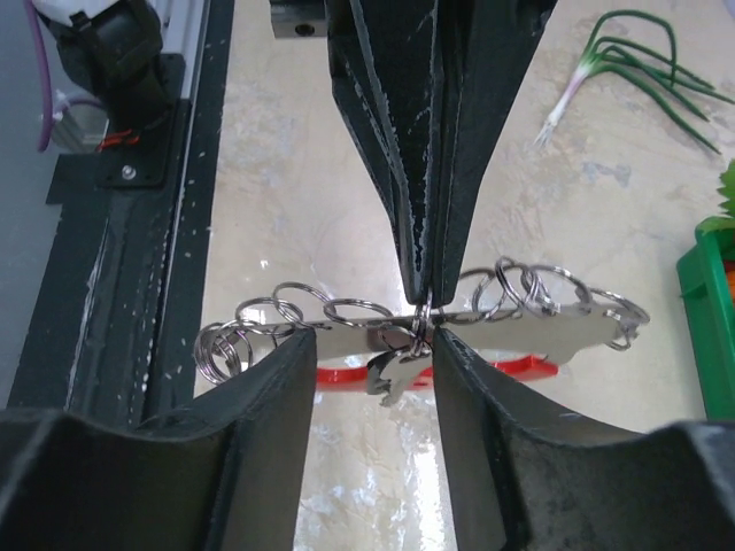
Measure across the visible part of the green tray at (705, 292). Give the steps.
Actual span ≈ 15.5 cm
Edges: (705, 234), (705, 408)
Apparent span = 408 − 234 = 174 px
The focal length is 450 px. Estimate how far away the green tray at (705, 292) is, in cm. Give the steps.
Depth = focal length × actual span ÷ apparent span = 450 × 15.5 ÷ 174 = 40.1 cm
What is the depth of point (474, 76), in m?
0.095
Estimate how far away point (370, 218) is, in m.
0.473
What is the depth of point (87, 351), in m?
0.398
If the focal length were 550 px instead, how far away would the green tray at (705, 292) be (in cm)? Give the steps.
Depth = focal length × actual span ÷ apparent span = 550 × 15.5 ÷ 174 = 49.0 cm
